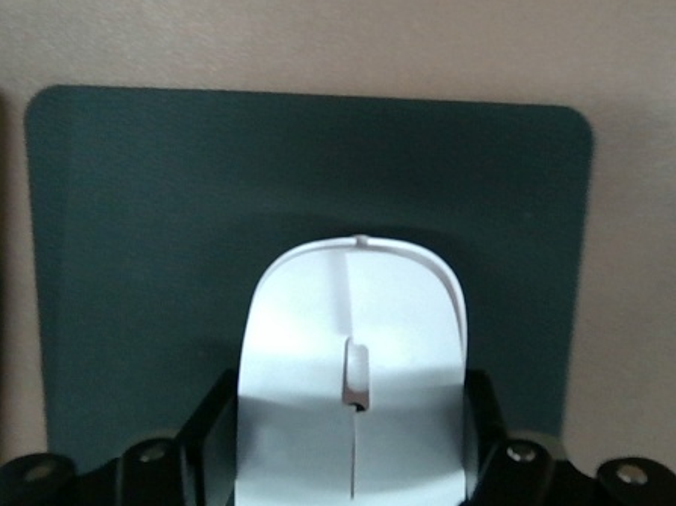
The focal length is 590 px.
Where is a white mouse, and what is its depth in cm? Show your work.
Location: (353, 351)
Endpoints: (239, 394), (461, 396)
Size in pixels = √((461 − 239)² + (396 − 394)²) = 222 px
True size ≈ 5.6 cm
Depth = focal length × true size ÷ size in pixels = 590 × 5.6 ÷ 222 = 14.9 cm
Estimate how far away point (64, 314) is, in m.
0.174
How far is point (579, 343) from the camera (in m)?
0.187
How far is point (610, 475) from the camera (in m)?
0.107
